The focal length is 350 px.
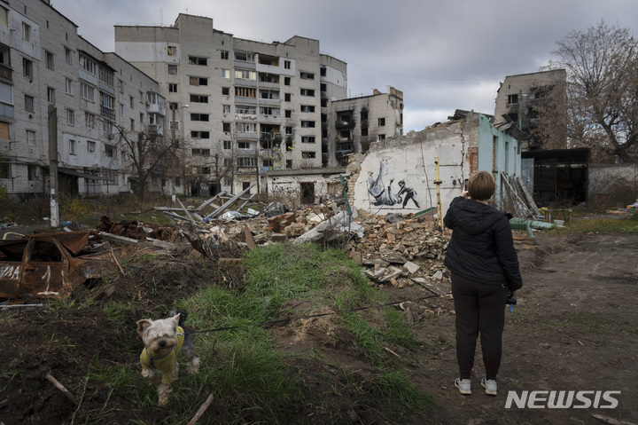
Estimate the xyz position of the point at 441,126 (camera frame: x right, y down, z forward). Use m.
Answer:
(4.62, -3.24, 13.12)

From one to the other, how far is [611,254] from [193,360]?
11044 millimetres

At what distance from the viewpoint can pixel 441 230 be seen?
30.8 feet

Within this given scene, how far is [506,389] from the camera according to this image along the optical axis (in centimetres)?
320

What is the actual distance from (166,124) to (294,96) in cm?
1914

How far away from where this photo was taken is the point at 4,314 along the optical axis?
4066 mm

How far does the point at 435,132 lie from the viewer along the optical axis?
13.1m

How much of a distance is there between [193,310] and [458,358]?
3.00 m

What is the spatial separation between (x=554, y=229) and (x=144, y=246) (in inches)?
547

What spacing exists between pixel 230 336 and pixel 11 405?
185 cm

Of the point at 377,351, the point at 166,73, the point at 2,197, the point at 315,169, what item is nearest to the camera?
the point at 377,351

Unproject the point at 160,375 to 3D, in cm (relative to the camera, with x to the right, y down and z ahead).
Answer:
(-115, 119, 253)

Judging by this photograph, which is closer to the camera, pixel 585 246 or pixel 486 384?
pixel 486 384

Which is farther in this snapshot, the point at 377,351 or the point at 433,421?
the point at 377,351

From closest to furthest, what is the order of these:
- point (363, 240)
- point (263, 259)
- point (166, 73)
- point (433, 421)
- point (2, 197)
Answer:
point (433, 421) < point (263, 259) < point (363, 240) < point (2, 197) < point (166, 73)

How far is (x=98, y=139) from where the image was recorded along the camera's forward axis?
108ft

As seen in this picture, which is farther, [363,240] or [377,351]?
[363,240]

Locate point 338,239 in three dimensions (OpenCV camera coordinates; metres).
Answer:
(0.44, 0.61, 7.98)

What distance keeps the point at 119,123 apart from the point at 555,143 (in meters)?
41.1

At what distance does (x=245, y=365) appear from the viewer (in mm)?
2818

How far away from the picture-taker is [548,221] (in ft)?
48.2

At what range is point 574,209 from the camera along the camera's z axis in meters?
20.7

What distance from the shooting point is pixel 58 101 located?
91.6 ft
